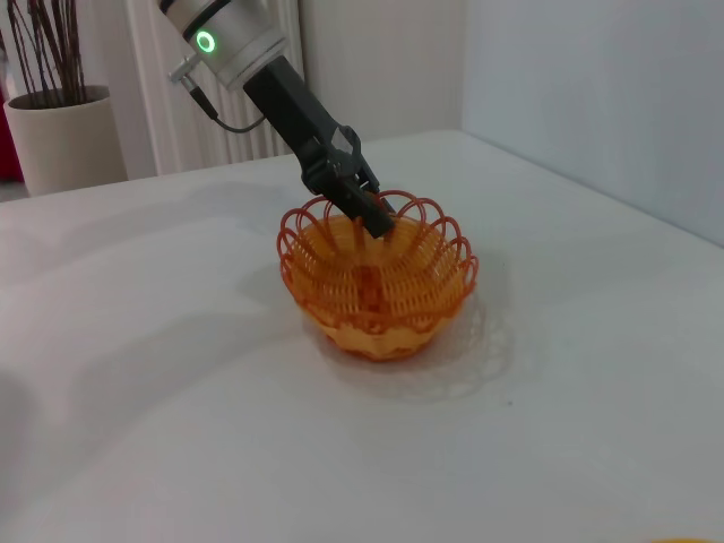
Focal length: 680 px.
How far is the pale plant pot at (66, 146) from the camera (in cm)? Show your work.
Real span ≈ 29.0 cm
Edges: (17, 150), (115, 128)
Span in the image = √((115 − 17)² + (150 − 128)²) = 100 px
Depth = focal length × real span / span in the image = 680 × 29.0 / 100 = 197.2 cm
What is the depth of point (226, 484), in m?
0.33
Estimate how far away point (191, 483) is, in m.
0.33
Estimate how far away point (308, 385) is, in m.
0.40
